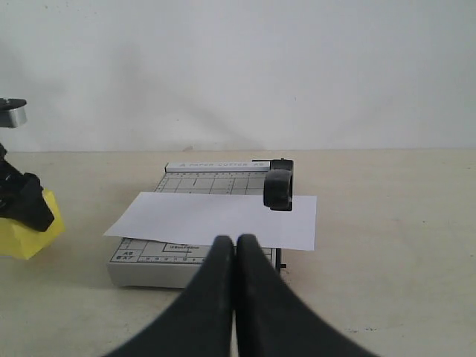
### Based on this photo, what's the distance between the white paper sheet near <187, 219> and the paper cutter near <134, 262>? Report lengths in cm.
8.6

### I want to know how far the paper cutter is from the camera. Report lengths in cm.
38.9

